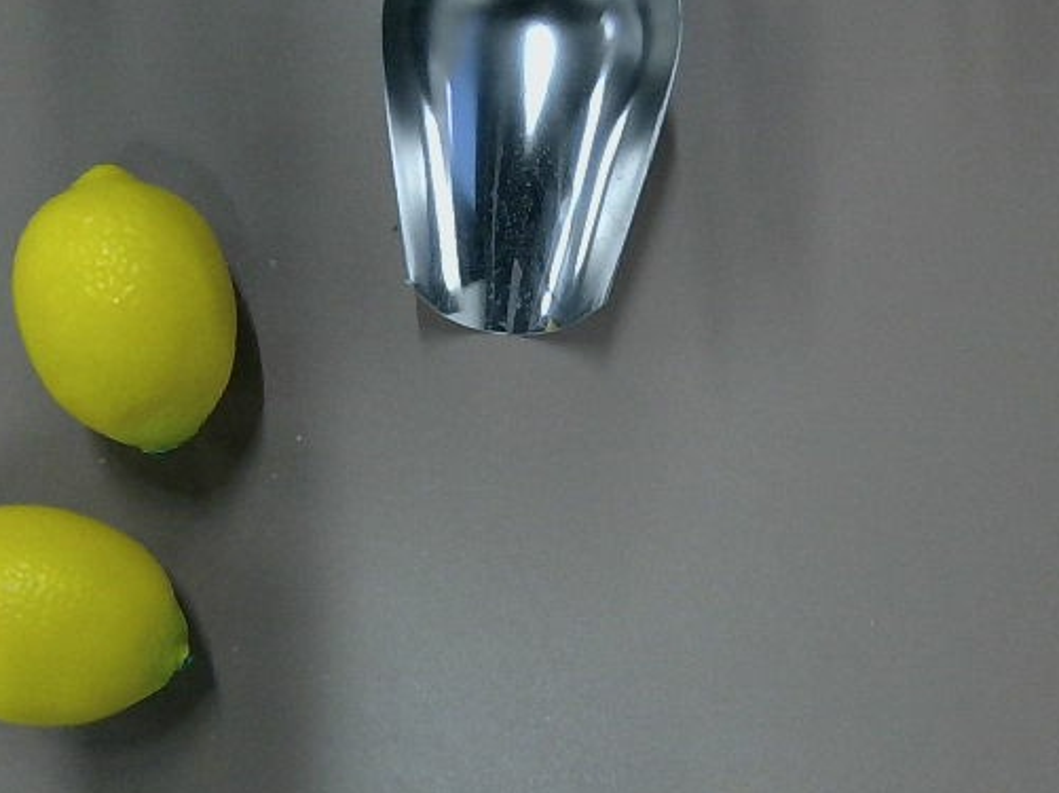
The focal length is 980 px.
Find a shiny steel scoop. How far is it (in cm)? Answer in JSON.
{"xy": [529, 11], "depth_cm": 32.0}
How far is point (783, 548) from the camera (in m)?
0.37
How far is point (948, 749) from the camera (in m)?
0.37
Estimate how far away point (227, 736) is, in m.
0.36
